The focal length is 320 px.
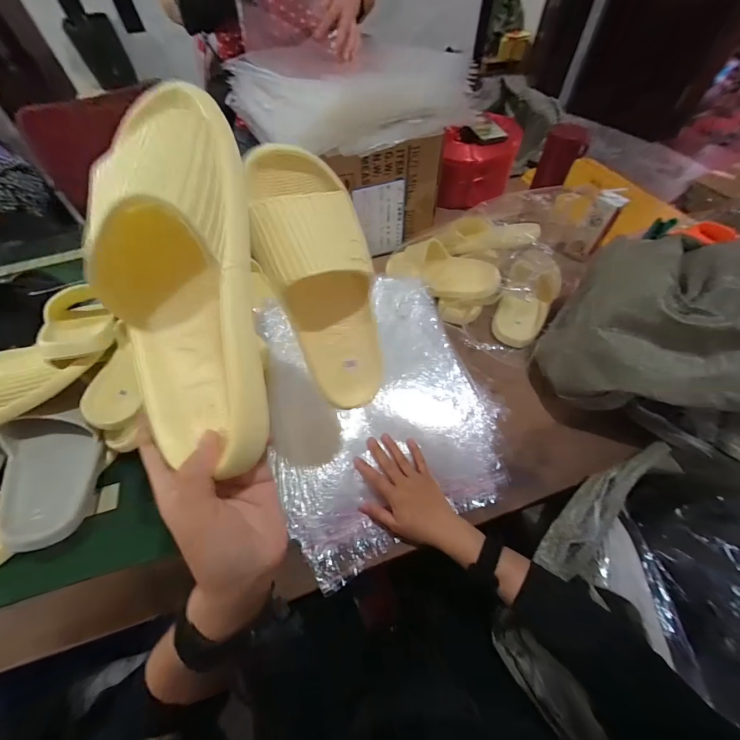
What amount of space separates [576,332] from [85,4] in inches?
96.00

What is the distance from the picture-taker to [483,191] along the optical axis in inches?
34.06

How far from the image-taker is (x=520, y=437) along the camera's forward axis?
0.52m

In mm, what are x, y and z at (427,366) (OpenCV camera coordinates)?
(96, -5, 538)

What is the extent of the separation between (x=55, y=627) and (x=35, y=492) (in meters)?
0.22

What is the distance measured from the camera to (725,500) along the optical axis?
0.41 meters

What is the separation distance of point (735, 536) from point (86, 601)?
34.50 inches

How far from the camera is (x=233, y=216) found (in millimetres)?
202

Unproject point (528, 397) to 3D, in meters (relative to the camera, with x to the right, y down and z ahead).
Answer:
(0.265, 0.046, 0.540)

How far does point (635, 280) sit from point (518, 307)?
0.18 metres

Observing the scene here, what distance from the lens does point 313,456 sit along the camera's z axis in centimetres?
47.7

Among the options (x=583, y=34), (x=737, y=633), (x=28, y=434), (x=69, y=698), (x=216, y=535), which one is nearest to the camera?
(x=216, y=535)

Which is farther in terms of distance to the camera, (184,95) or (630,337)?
(630,337)

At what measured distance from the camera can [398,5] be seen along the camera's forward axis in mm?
1712

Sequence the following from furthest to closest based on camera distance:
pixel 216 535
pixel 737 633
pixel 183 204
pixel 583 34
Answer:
pixel 583 34
pixel 737 633
pixel 216 535
pixel 183 204

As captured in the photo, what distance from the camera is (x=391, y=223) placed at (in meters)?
0.69

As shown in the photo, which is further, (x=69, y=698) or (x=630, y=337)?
(x=69, y=698)

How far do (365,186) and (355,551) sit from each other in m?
0.62

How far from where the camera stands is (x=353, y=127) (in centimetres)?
51.2

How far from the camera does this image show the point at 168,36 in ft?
5.25

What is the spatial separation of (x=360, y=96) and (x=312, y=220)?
35.9 cm

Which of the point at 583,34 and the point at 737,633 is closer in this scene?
the point at 737,633

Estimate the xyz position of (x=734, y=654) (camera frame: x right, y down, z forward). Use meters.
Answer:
(0.390, 0.304, 0.346)
